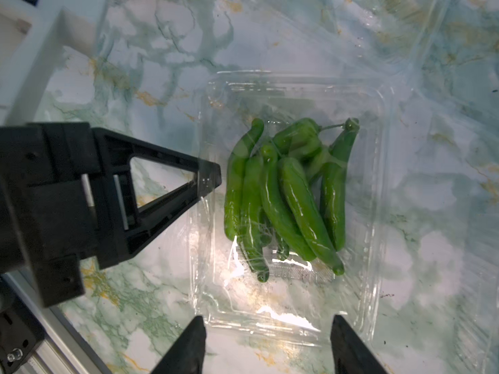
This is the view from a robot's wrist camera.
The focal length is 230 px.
### can u tell if the green pepper at (x=243, y=149) is left or right of gripper
Left, as far as I can tell.

### How far are the gripper fingertips from the container at (x=286, y=308)?
I'd put it at 0.133 metres.

### Looking down the gripper's axis, how far ahead of the tips is the green pepper at (x=243, y=149)?
It's 0.124 metres.

### Gripper vs the green pepper at (x=243, y=149) in the camera picture: move up or move down to point straight at it?
Up, toward the green pepper at (x=243, y=149).

